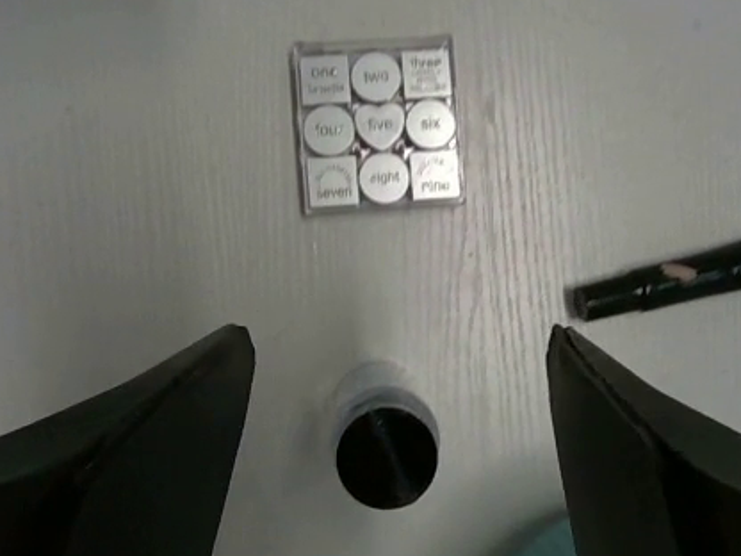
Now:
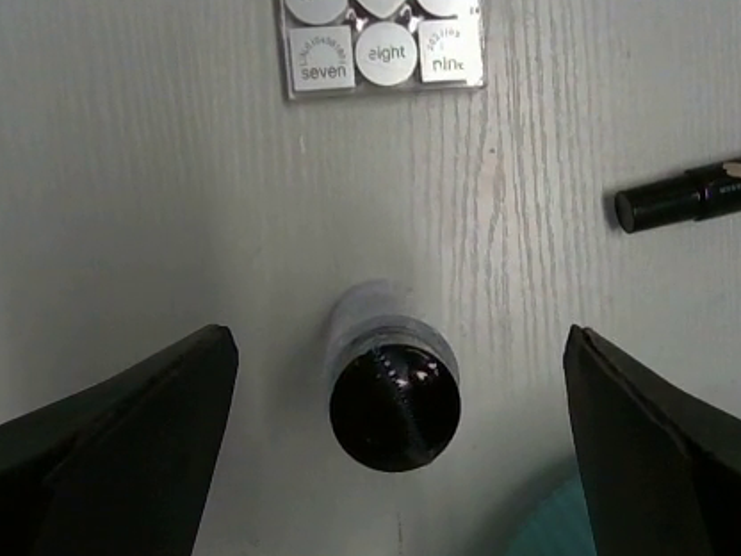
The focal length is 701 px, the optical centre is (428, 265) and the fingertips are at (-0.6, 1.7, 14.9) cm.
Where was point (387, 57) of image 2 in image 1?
[385, 181]
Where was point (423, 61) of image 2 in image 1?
[413, 183]
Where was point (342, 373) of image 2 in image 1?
[345, 431]
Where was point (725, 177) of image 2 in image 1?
[663, 275]
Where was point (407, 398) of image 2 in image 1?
[396, 448]
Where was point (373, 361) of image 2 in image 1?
[370, 420]
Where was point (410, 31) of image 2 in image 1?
[403, 159]
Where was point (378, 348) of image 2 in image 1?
[374, 410]
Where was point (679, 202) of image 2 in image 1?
[625, 296]
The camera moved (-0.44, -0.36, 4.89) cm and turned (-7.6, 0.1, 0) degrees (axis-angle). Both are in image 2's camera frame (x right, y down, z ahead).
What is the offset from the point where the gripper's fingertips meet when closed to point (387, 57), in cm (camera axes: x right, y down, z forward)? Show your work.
Match in image 1: (385, 181)
Lens distortion: small
With the camera's turn undone = (385, 181) rotated by (7.6, -0.1, 0) degrees = (383, 85)
Shift in y = 85 - 57 = 28 px
Pixels from centre = 85 - 265 = -180 px
Depth = (focal length × move down - pixels from centre × move ahead) / shift = (701 × (-0.36) - (-180) × 4.89) / 28 = (-252.36 - (-880.2)) / 28 = 627.84 / 28 = 22.4 cm
Right of the camera = (x - centre x) × depth / focal length = (387 - 428) × 22.4 / 701 = -1.3 cm
Down from the camera = (y - centre y) × depth / focal length = (57 - 265) × 22.4 / 701 = -6.6 cm
From the fingertips = (right, down, depth) - fingertips = (-1.3, -6.6, 22.4) - (-0.6, 1.7, 14.9) = (-0.7, -8.3, 7.5) cm
Is that point where the fingertips would close? no
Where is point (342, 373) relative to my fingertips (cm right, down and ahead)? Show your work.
Match in image 1: (345, 431)
Lens distortion: small
With the camera's turn undone = (345, 431) rotated by (7.6, -0.1, 0) degrees = (346, 335)
Shift in y = 335 - 373 = -38 px
Pixels from centre = 335 - 265 = 70 px
Depth = (focal length × move down - pixels from centre × move ahead) / shift = (701 × (-0.36) - 70 × 4.89) / (-38) = (-252.36 - 342.3) / (-38) = -594.66 / (-38) = 15.6 cm
Right of the camera = (x - centre x) × depth / focal length = (342 - 428) × 15.6 / 701 = -1.9 cm
Down from the camera = (y - centre y) × depth / focal length = (373 - 265) × 15.6 / 701 = 2.4 cm
From the fingertips = (right, down, depth) - fingertips = (-1.9, 2.4, 15.6) - (-0.6, 1.7, 14.9) = (-1.3, 0.7, 0.7) cm
Is that point where the fingertips would close? yes
